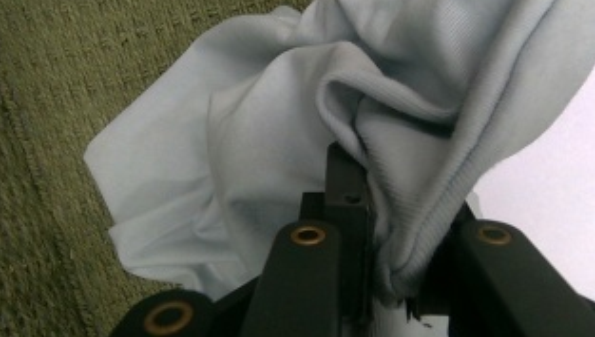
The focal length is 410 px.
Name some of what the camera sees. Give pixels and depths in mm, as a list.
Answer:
- cloth (360, 99): 102 mm

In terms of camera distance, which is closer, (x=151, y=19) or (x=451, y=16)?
(x=451, y=16)

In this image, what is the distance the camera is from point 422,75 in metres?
0.092

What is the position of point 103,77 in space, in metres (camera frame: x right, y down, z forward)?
(-0.132, -0.063, 0.291)

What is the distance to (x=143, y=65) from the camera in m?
0.290

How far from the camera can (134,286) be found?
1.019 ft

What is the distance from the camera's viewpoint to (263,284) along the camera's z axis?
63mm

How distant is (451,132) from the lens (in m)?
0.089

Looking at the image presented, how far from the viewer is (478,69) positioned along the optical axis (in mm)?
82

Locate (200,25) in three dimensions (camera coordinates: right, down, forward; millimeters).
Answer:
(-66, -98, 285)

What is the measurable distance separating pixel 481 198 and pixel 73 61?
1.017 ft

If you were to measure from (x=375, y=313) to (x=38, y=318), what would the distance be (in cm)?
25.4

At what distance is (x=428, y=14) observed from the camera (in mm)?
85

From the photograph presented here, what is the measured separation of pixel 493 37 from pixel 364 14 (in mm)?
37

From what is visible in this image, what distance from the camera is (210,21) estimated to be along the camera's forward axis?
285mm

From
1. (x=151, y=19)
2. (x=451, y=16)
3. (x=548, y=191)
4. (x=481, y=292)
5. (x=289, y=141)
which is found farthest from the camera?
(x=548, y=191)

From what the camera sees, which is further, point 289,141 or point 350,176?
point 289,141
